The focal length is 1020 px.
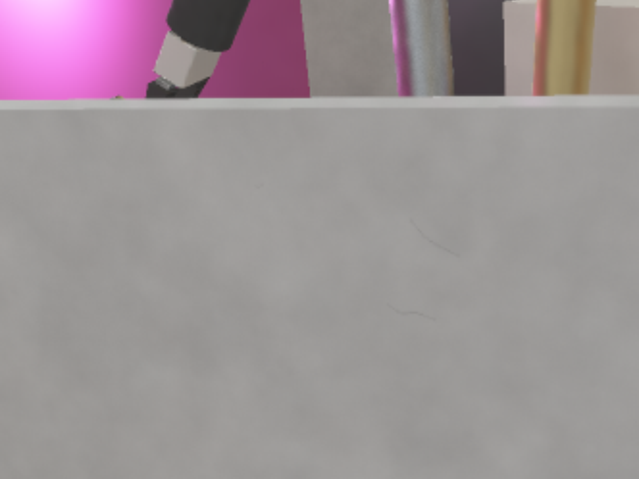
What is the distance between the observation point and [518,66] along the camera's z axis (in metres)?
0.980

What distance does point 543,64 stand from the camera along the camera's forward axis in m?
0.819

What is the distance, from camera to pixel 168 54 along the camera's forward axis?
1.129 meters

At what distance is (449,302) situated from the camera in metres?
0.455

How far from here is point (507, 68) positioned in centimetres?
99.1
